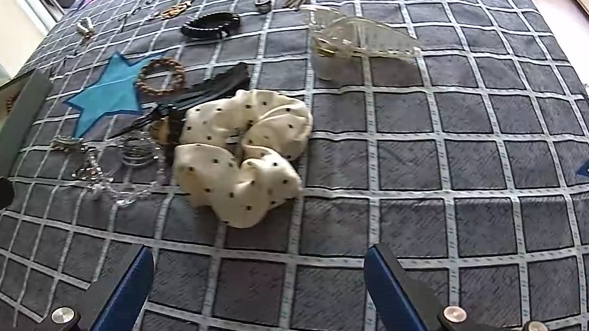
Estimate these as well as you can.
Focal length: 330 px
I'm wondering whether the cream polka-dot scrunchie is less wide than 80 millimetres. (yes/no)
Yes.
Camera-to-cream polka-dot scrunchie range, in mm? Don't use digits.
One hundred eighty-four millimetres.
